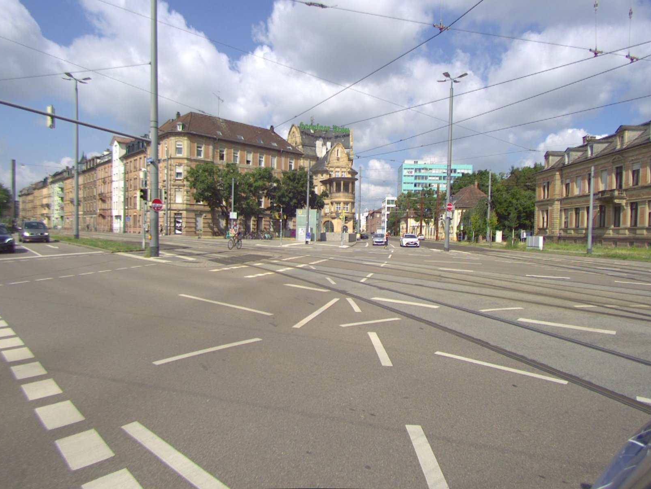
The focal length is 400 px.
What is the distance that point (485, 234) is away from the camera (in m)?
73.9

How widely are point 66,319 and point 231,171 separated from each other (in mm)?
54265

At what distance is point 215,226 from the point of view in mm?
65206

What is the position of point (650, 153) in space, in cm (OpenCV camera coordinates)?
(3334, -900, 4215)

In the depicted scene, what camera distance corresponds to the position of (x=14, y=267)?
14.4 m

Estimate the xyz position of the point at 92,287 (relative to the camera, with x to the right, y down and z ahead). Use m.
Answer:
(-5.79, 1.04, 9.93)

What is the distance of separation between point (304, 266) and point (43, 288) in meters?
9.02

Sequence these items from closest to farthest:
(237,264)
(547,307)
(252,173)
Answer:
(547,307), (237,264), (252,173)

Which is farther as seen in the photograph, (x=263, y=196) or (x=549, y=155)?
(x=263, y=196)

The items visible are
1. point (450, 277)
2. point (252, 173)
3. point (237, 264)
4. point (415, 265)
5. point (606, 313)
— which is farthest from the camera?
point (252, 173)

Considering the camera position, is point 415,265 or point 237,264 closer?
point 237,264

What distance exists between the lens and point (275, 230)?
242 ft

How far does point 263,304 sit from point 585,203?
57.3 m

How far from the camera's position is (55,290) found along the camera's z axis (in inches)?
377

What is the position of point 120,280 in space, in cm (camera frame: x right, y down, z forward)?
(-577, 97, 1122)

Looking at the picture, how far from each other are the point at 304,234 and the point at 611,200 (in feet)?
120

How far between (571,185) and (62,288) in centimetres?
6272

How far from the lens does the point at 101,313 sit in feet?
23.0

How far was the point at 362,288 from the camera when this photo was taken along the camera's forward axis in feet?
35.7

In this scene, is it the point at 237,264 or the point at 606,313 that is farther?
the point at 237,264

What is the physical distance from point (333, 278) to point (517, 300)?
541 cm

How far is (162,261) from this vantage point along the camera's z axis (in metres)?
16.7

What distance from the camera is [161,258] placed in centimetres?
1794
